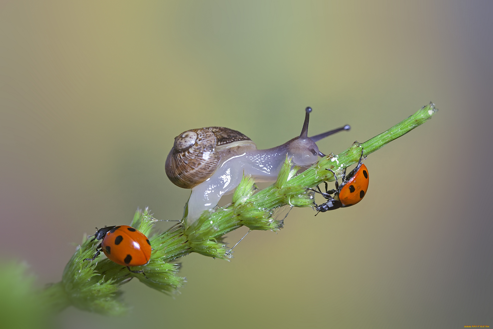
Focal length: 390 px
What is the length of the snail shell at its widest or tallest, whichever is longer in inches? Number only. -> 0.4
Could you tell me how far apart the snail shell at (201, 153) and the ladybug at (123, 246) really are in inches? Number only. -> 0.6
